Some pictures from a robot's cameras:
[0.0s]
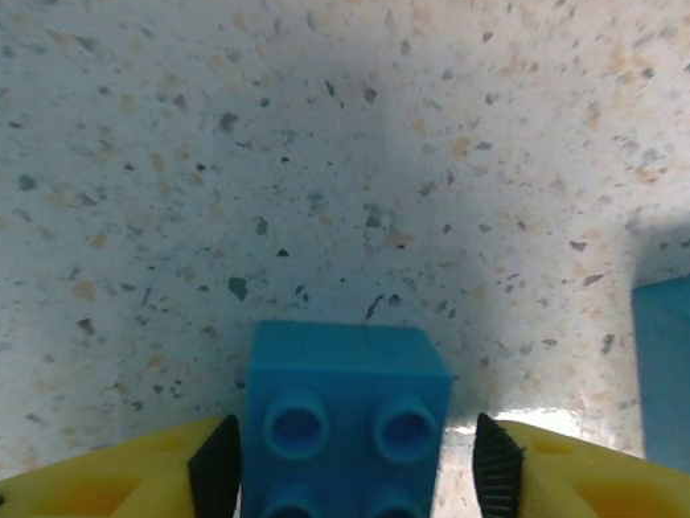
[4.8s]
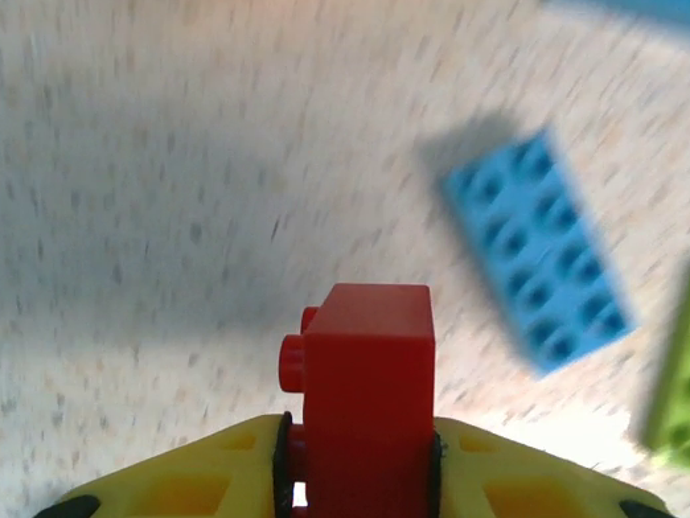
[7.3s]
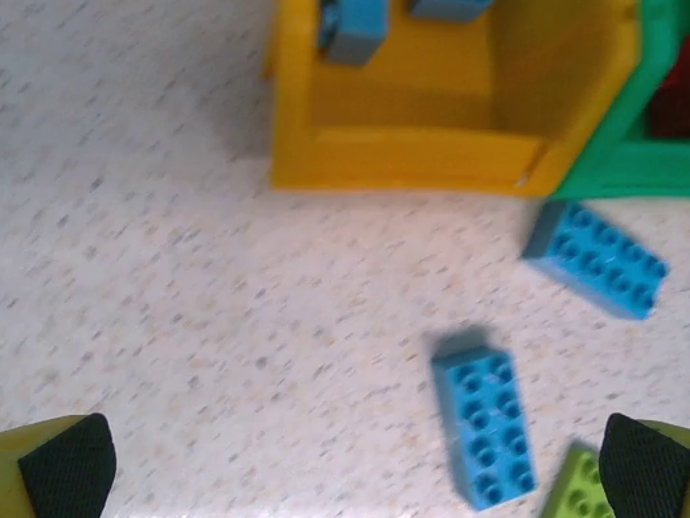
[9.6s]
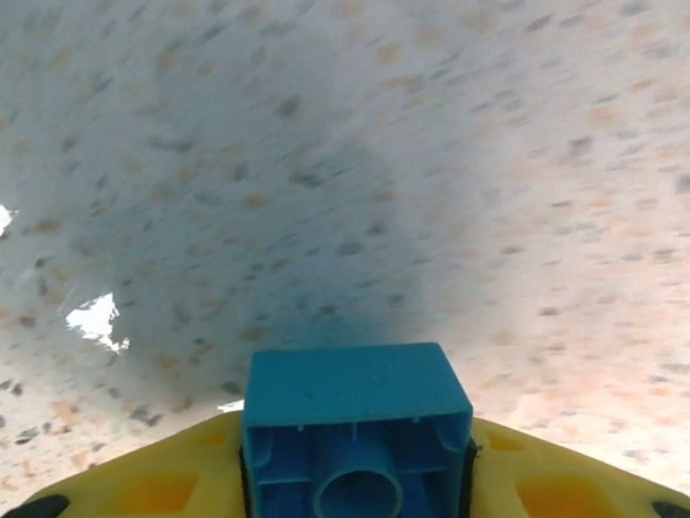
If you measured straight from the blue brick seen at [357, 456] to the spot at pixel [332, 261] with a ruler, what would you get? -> 3.8 cm
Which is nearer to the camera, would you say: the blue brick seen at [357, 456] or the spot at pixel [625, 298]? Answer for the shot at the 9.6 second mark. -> the blue brick seen at [357, 456]
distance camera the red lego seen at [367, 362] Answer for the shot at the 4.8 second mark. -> 7.8 cm
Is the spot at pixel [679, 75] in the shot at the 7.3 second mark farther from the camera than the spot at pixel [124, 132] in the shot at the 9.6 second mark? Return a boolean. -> true
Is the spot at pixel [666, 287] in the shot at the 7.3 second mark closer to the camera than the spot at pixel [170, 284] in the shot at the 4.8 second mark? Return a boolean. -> false
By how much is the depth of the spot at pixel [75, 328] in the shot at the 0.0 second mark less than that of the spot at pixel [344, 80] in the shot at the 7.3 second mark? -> 13.2 cm
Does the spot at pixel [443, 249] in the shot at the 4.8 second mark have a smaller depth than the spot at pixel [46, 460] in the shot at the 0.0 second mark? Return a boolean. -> false
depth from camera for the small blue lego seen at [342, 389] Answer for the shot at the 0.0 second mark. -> 7.8 cm
